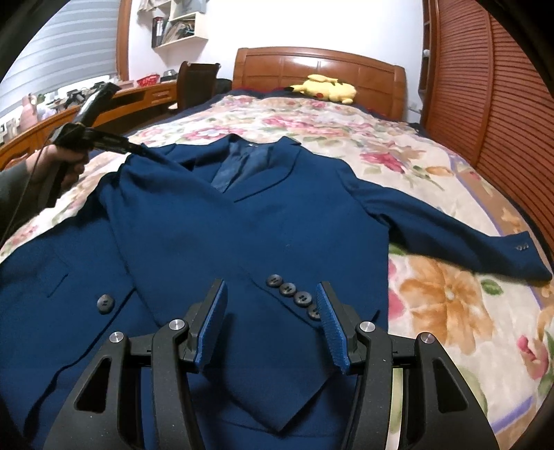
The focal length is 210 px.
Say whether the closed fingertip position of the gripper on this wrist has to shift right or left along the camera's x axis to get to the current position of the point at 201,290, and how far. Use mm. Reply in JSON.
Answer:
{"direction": "left", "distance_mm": 55}

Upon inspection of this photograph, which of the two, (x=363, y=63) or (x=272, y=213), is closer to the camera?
(x=272, y=213)

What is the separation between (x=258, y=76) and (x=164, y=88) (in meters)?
0.797

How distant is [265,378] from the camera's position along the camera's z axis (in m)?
0.101

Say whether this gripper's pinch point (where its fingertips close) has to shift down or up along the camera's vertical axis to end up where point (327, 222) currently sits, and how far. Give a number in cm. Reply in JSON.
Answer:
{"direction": "up", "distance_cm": 4.5}

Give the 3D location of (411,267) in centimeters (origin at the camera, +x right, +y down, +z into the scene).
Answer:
(15.9, 4.3, 19.9)

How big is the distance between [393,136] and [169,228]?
952 mm

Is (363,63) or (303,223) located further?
(363,63)

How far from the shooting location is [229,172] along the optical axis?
36.0cm

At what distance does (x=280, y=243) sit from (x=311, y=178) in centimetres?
15.8

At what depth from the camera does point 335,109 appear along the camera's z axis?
1171mm

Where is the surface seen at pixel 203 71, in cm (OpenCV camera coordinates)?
(-45.0, -105.5, 109.0)

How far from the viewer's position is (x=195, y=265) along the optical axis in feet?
0.570

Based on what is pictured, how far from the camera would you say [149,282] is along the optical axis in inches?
5.96

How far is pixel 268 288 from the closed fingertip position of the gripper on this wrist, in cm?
3.7

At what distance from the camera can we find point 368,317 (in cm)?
14.6

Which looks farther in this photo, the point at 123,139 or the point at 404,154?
the point at 404,154

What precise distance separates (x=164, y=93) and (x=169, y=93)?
62 millimetres

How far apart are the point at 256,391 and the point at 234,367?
0.068 ft

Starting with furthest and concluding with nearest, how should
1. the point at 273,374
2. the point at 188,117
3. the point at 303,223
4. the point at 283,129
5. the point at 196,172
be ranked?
1. the point at 188,117
2. the point at 283,129
3. the point at 196,172
4. the point at 303,223
5. the point at 273,374

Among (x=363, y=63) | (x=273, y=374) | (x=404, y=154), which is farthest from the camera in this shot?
(x=363, y=63)

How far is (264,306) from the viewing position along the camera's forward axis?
14.9cm

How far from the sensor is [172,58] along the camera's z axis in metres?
1.526

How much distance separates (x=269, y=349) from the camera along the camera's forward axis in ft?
0.390

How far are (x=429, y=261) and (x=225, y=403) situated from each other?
25.5 centimetres

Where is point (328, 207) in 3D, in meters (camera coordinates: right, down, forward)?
(0.071, -0.027, 0.253)

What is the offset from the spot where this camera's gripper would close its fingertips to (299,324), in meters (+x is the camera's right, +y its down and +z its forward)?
(0.019, 0.031, 0.010)
